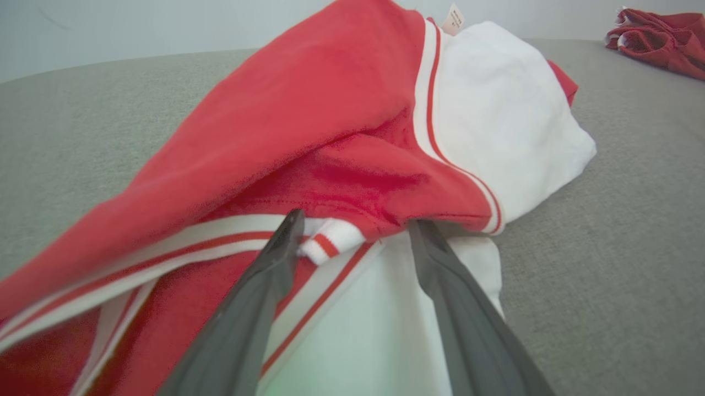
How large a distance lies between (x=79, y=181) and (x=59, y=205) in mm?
16

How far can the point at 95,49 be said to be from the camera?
1.256ft

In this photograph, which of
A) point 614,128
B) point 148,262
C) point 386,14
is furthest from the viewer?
point 614,128

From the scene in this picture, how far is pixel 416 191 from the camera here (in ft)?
0.323

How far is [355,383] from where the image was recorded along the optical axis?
8.7cm

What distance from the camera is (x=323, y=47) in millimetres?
121

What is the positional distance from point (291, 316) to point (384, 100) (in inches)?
3.72

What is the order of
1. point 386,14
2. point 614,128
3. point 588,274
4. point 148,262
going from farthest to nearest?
point 614,128 > point 386,14 > point 588,274 > point 148,262

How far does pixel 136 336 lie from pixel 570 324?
6.40 inches

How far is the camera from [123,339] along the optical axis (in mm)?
88

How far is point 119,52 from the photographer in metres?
0.395

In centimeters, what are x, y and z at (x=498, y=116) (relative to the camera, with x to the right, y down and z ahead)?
(7.9, -4.0, 14.2)

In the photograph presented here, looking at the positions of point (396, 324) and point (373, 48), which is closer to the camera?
point (396, 324)

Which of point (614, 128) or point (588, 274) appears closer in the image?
point (588, 274)

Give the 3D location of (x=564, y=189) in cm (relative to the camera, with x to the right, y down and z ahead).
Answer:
(11.9, -0.1, 14.6)

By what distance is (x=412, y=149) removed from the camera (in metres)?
0.124

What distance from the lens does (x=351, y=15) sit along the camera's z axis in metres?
0.141

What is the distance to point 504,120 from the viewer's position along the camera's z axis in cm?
14.1

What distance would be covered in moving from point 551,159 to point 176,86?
268 mm

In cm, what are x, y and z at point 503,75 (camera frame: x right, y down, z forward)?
(8.8, -6.7, 15.2)

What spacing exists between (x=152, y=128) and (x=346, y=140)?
14.3 centimetres

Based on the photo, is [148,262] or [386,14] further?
[386,14]

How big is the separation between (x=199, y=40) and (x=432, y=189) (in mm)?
484
